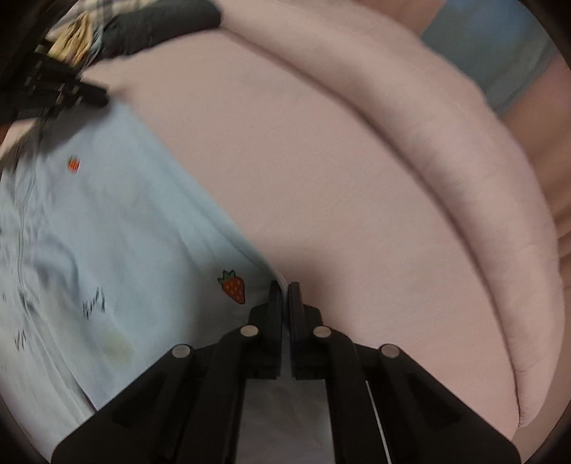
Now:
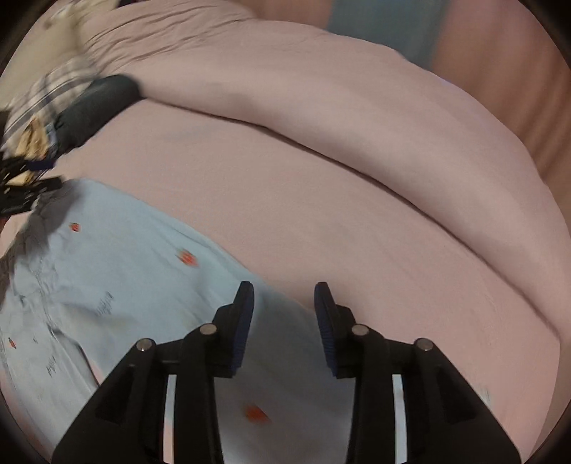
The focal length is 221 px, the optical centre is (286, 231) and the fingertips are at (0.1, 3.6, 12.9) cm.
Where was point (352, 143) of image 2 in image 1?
[455, 178]
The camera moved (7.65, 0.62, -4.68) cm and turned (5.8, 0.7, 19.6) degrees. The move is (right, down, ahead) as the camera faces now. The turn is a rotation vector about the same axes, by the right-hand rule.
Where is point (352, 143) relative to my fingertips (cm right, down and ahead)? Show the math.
Match in image 1: (455, 178)
Lens distortion: too large to triangulate
Depth: about 25.3 cm
Right of the camera: about 8.3 cm
Down from the camera: about -11.1 cm
From the fingertips = (right, down, depth) - fingertips = (8.3, -11.1, 25.3) - (0.1, 3.6, 12.9) = (8.2, -14.7, 12.4) cm
If I closed now, would that point be between the fingertips? no
